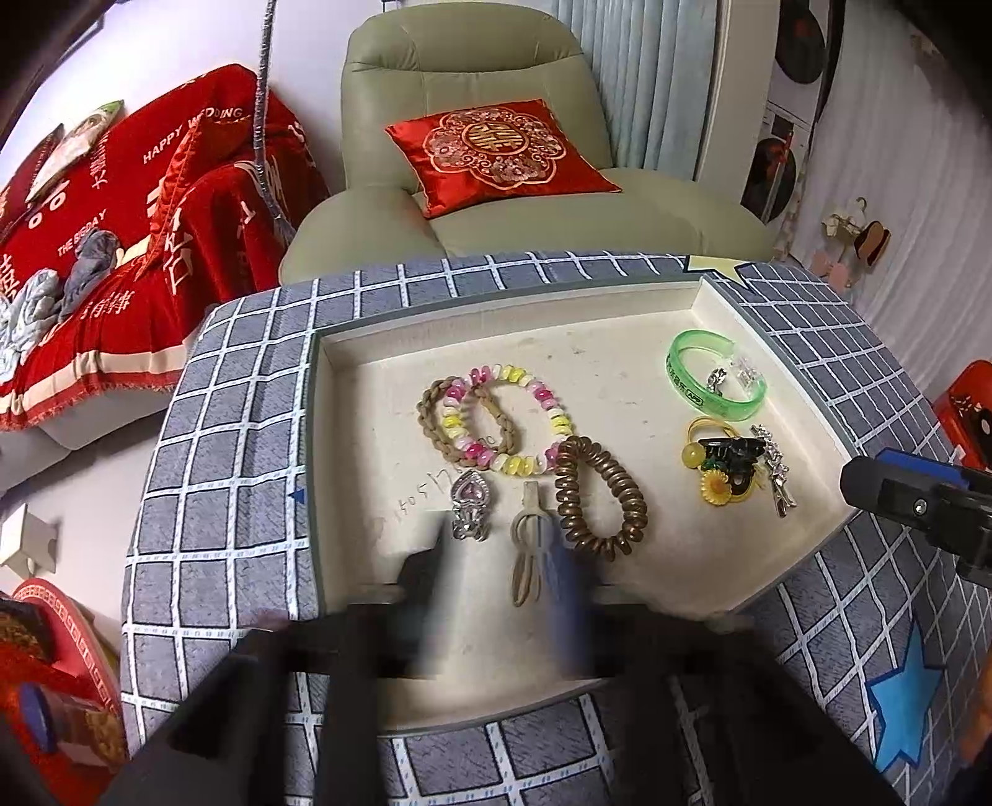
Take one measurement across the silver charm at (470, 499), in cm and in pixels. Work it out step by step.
Physical size: about 3.2 cm
Opposite edges: (470, 469), (470, 537)
Size in the image = 537 - 469 = 68 px
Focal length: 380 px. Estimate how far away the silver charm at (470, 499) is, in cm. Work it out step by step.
Distance = focal length * physical size / size in the image = 380 * 3.2 / 68 = 17.9 cm
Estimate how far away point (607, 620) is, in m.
0.073
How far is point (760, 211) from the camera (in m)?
1.159
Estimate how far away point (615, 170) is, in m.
0.857
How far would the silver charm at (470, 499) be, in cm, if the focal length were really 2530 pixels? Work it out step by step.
Distance = focal length * physical size / size in the image = 2530 * 3.2 / 68 = 119.1 cm
